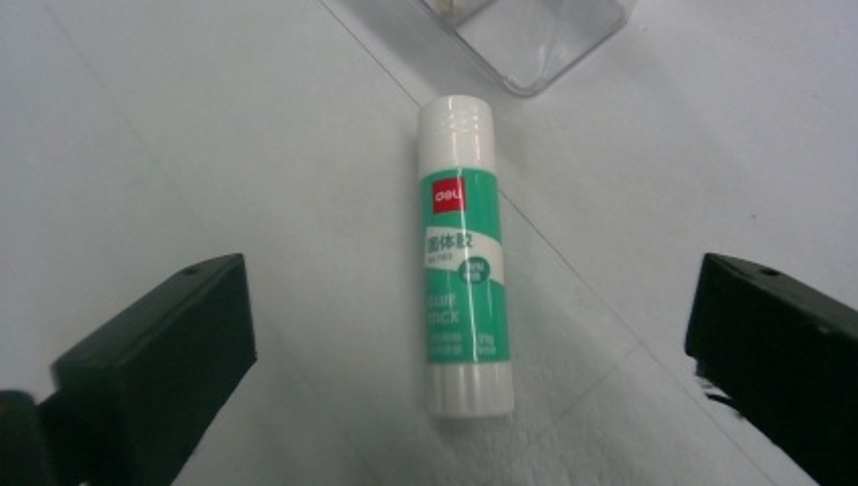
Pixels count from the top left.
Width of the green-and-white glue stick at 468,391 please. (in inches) 0.9 inches.
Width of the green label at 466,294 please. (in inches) 0.9 inches.
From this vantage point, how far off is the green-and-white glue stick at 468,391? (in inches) 5.0 inches.
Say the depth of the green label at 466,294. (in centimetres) 12.8 centimetres.
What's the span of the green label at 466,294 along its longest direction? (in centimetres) 5.7 centimetres.
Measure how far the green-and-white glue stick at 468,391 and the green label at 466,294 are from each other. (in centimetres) 2.8 centimetres.
